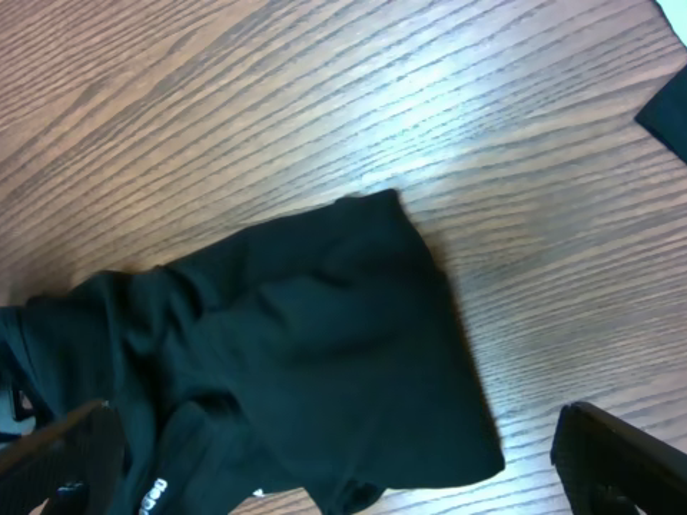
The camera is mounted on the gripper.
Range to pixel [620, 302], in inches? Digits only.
10.1

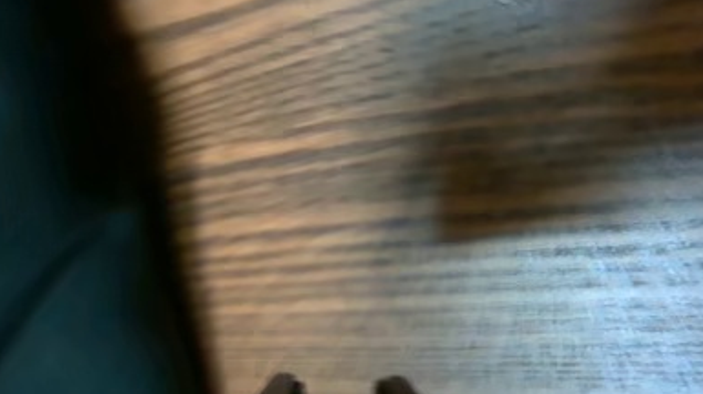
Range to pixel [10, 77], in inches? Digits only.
4.6

